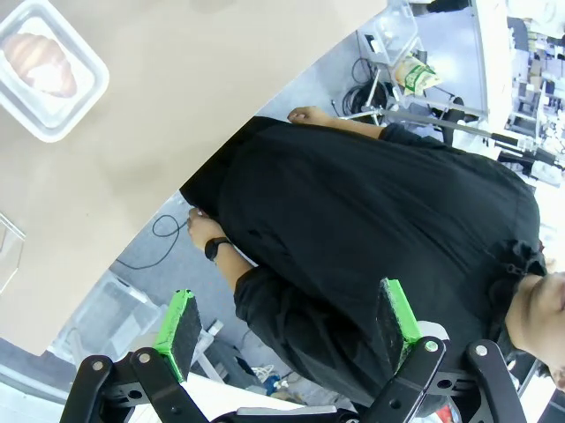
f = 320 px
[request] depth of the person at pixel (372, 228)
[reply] The person at pixel (372, 228) has a depth from the camera of 0.447 m.
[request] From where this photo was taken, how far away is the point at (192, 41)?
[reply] The camera sees the point at (192, 41) at a depth of 0.469 m.
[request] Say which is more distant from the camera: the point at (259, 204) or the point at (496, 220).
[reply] Comparing the point at (496, 220) and the point at (259, 204), the more distant object is the point at (259, 204).
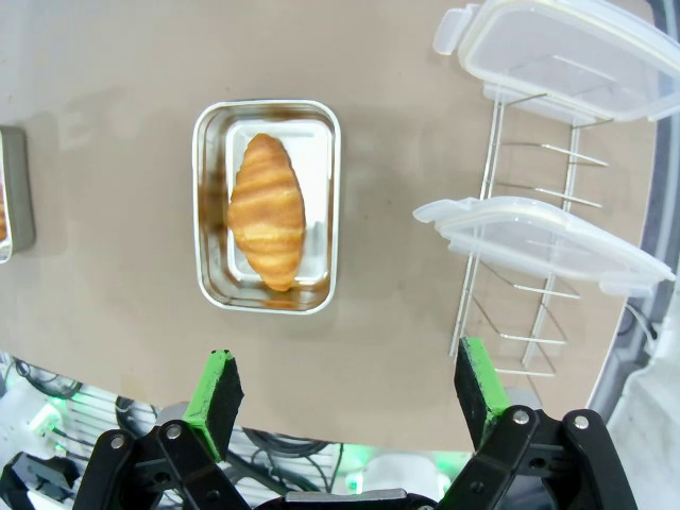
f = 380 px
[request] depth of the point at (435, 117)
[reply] The point at (435, 117) has a depth from the camera of 0.341 m.
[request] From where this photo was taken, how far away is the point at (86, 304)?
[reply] The camera sees the point at (86, 304) at a depth of 0.422 m.
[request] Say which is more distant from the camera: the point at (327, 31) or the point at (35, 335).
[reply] Comparing the point at (35, 335) and the point at (327, 31), the more distant object is the point at (35, 335).
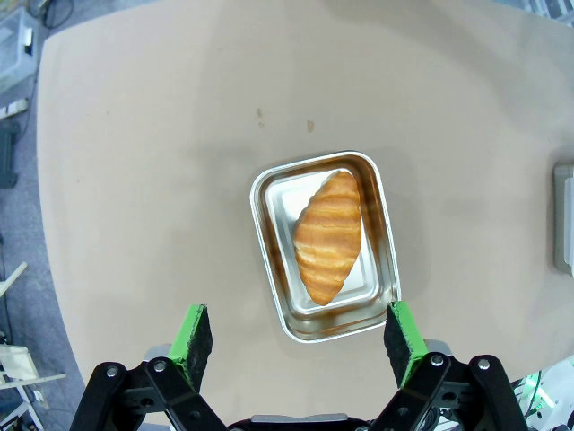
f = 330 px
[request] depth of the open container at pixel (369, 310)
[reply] The open container at pixel (369, 310) has a depth from the camera of 0.375 m.
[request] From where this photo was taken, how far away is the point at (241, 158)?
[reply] The camera sees the point at (241, 158) at a depth of 0.351 m.
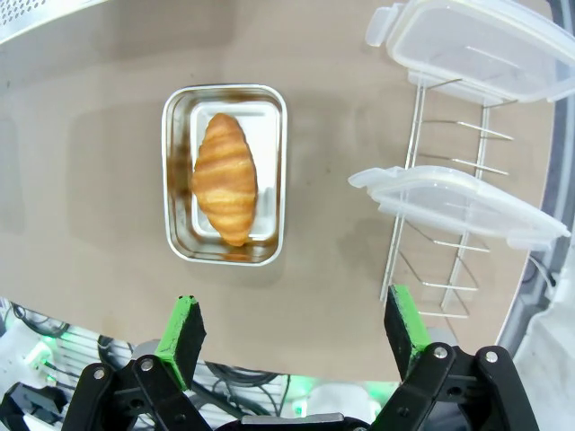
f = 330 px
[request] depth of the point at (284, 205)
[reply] The point at (284, 205) has a depth from the camera of 0.346 m.
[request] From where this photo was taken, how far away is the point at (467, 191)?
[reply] The camera sees the point at (467, 191) at a depth of 0.201 m.
